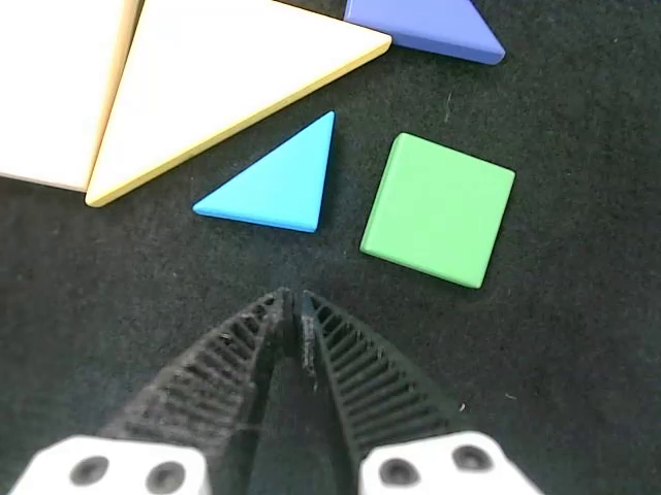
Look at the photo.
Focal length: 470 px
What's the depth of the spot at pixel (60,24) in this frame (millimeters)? About 131 millimeters from the camera.
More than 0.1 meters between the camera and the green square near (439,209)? yes
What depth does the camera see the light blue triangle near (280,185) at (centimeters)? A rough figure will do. The depth is 13 centimeters.
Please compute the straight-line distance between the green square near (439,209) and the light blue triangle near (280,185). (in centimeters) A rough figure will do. ~4 centimeters
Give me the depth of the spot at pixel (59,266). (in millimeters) That's 128 millimeters.
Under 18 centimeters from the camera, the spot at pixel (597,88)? yes
